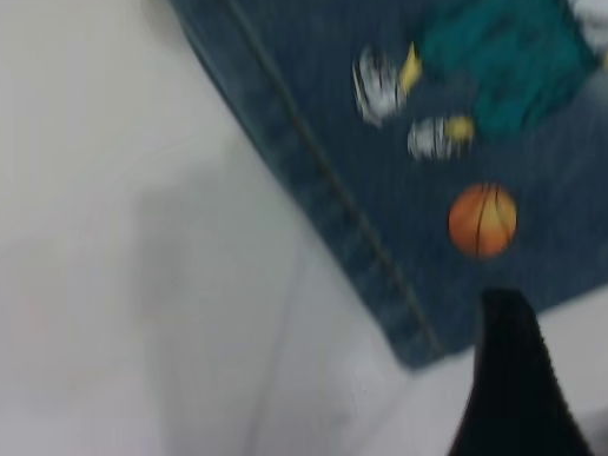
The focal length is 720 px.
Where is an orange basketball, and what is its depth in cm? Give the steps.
Location: (482, 215)
Edge pixels: (482, 184), (482, 257)
Span in the image = 257 − 184 = 73 px
Real span ≈ 3.0 cm
Distance from the camera = focal length × real span / span in the image = 720 × 3.0 / 73 = 29.6 cm
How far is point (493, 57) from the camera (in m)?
0.270
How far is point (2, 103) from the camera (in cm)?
26.1
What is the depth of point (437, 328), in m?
0.292
